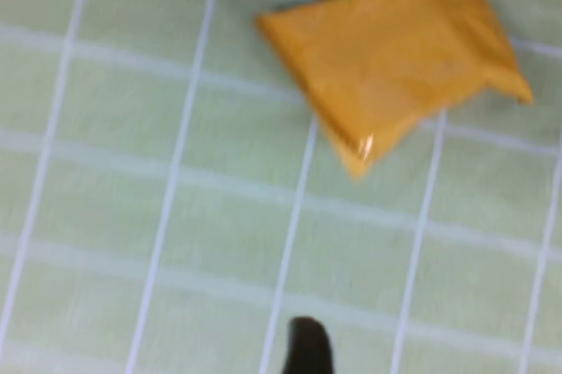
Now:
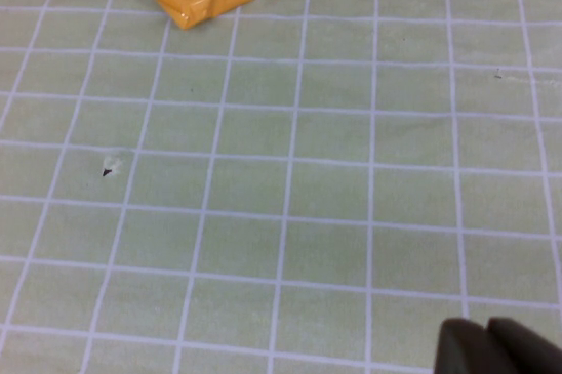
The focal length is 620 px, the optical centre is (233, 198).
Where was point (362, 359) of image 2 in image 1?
out of view
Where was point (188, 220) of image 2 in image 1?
out of view
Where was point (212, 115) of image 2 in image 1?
[385, 344]
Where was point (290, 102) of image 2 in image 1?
[517, 336]
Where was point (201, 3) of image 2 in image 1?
[395, 126]
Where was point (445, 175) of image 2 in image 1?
out of view
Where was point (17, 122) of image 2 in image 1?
[42, 316]
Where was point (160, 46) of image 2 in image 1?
[297, 181]
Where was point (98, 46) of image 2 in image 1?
[187, 161]
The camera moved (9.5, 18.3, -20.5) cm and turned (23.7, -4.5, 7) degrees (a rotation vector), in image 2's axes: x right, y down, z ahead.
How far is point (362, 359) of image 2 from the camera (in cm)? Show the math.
Match in image 1: out of view, so can't triangulate
Depth ~ 31.1 cm
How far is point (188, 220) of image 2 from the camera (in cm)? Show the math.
Match in image 1: out of view, so can't triangulate
Depth ~ 35.3 cm
